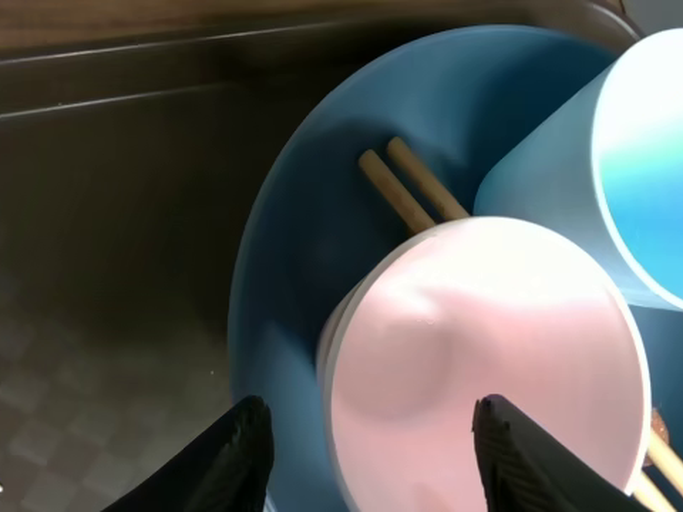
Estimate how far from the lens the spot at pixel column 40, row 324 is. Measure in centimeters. 16.0 centimeters
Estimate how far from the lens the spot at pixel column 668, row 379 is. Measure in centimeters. 18.5 centimeters
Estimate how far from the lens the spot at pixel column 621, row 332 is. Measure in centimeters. 10.5 centimeters
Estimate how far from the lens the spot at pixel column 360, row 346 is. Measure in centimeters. 17.1 centimeters
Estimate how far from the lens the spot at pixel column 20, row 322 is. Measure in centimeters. 15.9 centimeters
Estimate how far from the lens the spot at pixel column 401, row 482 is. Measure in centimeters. 12.9 centimeters
